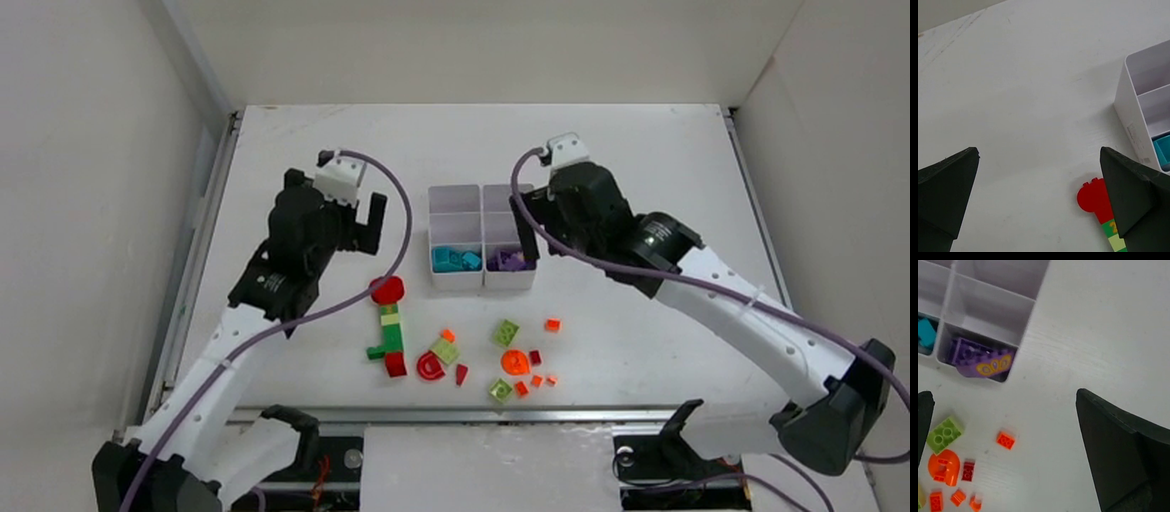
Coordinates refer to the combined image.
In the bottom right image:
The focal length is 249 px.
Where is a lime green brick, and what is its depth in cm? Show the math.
Position in the image: (944, 433)
Opposite edges: (929, 446), (957, 422)
Span in the image = √((957 - 929)² + (446 - 422)²) = 37 px
Physical span ≈ 5.2 cm
Depth = focal length · physical span / span in the image = 249 · 5.2 / 37 = 35.0 cm
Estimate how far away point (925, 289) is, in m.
0.36
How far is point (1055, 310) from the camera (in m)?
0.39
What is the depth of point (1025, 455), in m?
0.37
